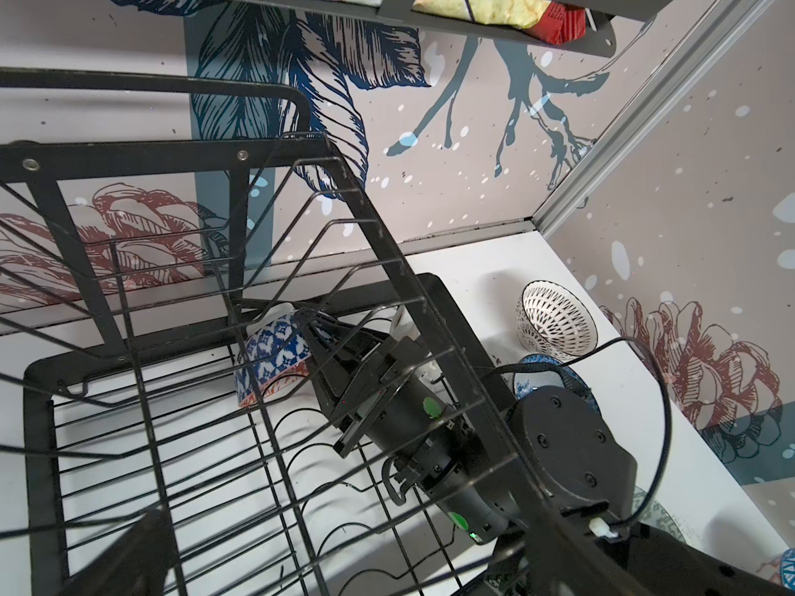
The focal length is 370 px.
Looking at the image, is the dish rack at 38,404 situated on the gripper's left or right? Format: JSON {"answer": "left"}
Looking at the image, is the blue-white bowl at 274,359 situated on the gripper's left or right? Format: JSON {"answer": "left"}
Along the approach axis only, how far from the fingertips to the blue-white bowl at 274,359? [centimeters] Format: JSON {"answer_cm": 18}
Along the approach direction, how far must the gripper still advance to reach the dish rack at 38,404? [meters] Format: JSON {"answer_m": 0.17}
